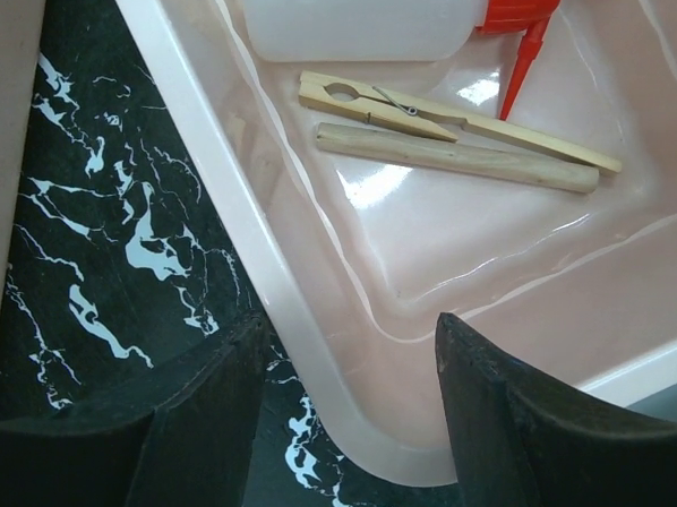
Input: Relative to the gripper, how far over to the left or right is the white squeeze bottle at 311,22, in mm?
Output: My estimate is 19 millimeters left.
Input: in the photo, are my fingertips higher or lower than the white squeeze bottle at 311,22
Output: In the photo, the fingertips appear lower than the white squeeze bottle at 311,22.
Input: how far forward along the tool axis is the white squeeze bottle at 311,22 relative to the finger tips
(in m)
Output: About 0.151 meters.
